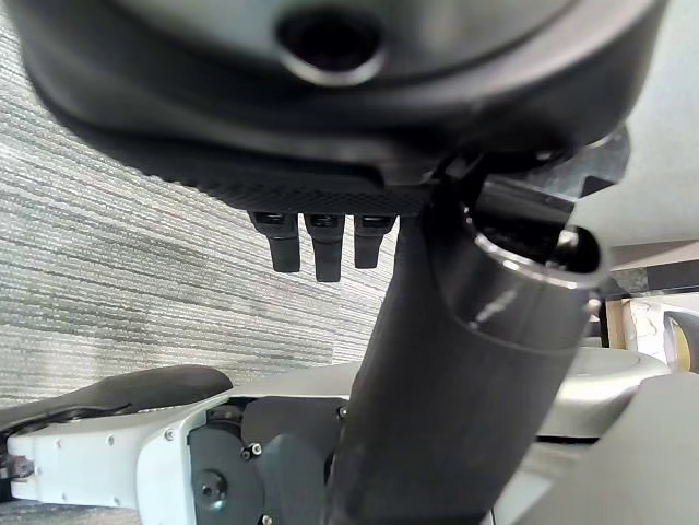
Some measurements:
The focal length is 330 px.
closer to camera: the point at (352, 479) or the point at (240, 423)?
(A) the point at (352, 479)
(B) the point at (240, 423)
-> (A) the point at (352, 479)
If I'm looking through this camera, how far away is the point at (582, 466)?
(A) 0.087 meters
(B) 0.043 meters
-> (A) 0.087 meters
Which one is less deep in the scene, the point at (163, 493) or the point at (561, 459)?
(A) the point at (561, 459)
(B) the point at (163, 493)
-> (A) the point at (561, 459)
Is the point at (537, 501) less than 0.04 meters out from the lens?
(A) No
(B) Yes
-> (A) No
